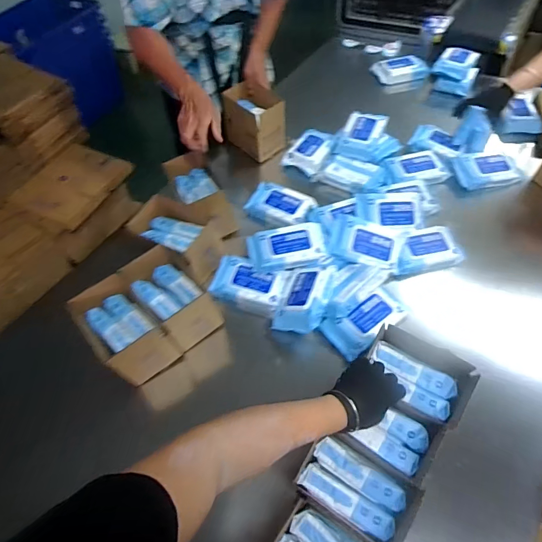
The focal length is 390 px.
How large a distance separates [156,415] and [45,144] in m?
0.78

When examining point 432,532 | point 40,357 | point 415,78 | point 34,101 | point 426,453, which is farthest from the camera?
point 415,78

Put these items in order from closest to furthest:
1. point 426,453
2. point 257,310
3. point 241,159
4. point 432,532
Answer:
point 426,453, point 432,532, point 257,310, point 241,159

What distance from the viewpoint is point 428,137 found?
45.79 inches

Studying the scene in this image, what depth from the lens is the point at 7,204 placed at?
1063 mm

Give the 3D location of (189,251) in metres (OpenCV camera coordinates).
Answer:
(-0.172, -0.042, 0.828)

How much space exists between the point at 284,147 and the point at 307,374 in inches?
27.45

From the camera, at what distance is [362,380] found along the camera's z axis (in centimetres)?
60.3

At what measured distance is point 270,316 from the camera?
0.88m

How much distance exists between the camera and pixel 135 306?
81.1cm

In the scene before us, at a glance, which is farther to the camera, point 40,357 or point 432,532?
point 40,357

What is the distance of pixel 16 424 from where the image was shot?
3.964 feet

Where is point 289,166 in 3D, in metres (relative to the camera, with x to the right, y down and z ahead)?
(0.055, -0.309, 1.164)

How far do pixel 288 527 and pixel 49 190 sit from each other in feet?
3.11

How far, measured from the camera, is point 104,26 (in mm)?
2202

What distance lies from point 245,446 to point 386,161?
37.06 inches

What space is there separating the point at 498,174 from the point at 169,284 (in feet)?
2.97

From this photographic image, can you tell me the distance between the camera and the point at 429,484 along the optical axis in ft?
2.40

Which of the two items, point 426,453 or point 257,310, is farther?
point 257,310

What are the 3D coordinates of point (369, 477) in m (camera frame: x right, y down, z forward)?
(0.152, 0.319, 0.607)

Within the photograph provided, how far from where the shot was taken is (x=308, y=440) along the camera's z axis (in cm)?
50.6

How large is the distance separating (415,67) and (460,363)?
1166 millimetres

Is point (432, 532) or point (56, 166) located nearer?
point (432, 532)
